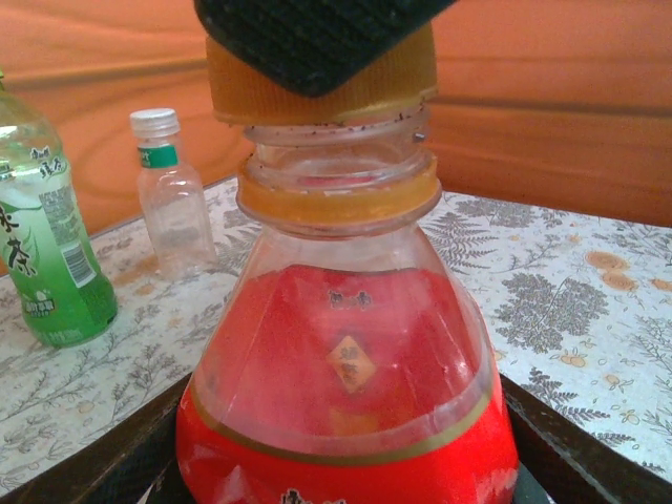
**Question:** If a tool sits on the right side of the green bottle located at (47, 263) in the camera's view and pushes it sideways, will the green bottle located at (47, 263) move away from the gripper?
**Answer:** yes

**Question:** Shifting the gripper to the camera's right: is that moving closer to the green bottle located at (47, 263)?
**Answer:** no

